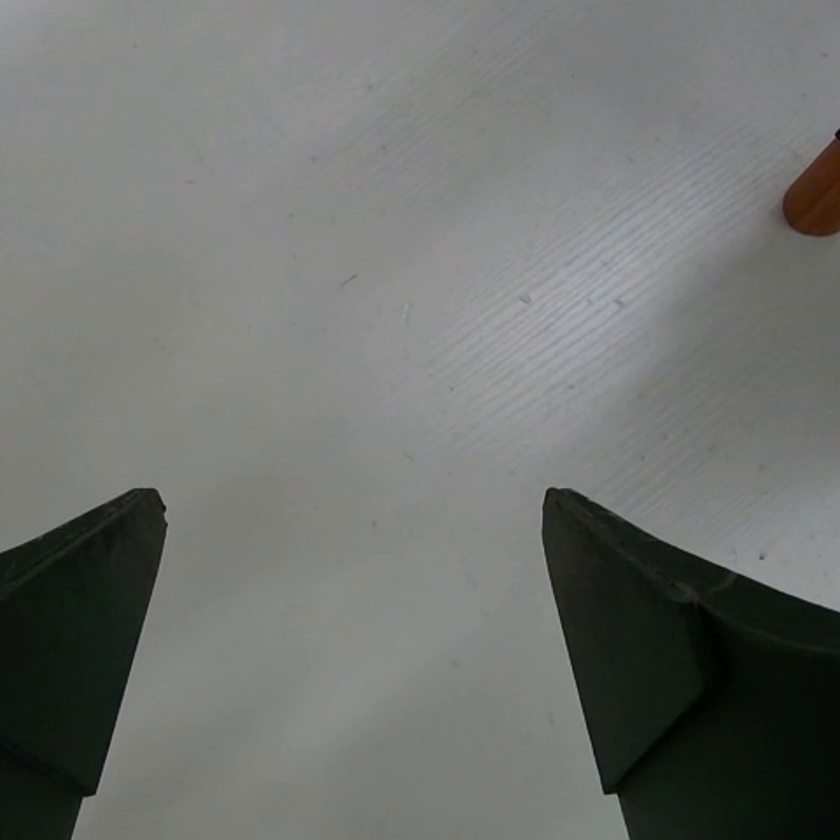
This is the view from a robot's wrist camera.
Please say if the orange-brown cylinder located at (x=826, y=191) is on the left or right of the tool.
Right
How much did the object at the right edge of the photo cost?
The photo can't tell me what it cost.
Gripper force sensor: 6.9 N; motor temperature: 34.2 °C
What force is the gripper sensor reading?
6.9 N
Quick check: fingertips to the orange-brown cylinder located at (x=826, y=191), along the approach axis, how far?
156 millimetres
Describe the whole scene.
A pale grey-white surface with faint grain lines and small specks fills most of the view. Two dark gripper fingers reach in from the lower left and lower right, with nothing held between them. Part of an orange-brown, rounded object shows at the upper right edge.
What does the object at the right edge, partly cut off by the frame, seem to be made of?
Possibly wood
